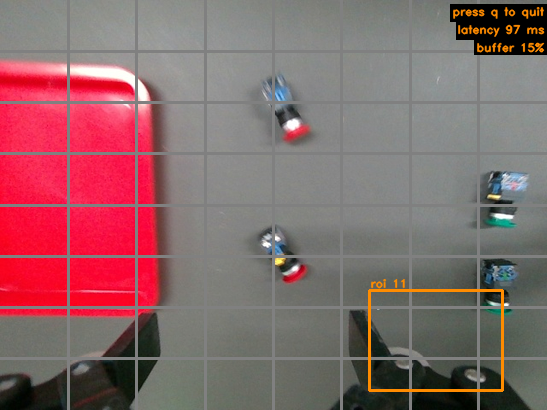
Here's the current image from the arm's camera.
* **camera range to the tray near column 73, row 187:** 451 mm
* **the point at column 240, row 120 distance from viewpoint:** 444 mm
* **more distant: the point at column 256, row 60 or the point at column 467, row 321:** the point at column 467, row 321
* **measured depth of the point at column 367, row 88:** 442 mm
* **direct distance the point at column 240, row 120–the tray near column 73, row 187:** 247 mm
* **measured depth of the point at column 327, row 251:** 484 mm
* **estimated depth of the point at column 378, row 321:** 508 mm
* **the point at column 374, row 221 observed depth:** 478 mm
